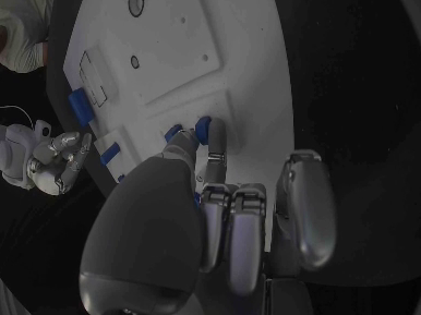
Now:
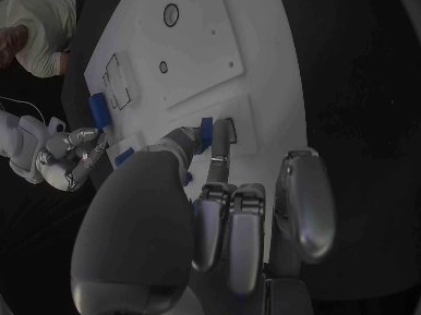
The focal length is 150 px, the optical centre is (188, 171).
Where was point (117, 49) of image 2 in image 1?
[87, 45]
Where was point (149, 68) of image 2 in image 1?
[122, 63]
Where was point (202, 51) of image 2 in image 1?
[173, 43]
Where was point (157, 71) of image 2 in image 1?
[129, 66]
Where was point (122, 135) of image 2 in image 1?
[106, 130]
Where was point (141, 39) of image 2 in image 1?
[110, 33]
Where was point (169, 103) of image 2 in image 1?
[145, 99]
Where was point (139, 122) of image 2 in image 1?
[120, 117]
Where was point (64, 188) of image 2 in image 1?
[56, 192]
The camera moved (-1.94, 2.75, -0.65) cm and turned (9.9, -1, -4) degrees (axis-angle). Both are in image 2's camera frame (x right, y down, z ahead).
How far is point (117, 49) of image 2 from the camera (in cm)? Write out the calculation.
In image 1: (87, 45)
Lens distortion: too large to triangulate
Estimated depth ≈ 20.3 cm
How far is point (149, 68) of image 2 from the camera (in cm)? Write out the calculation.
In image 1: (122, 63)
Lens distortion: too large to triangulate
Estimated depth ≈ 17.6 cm
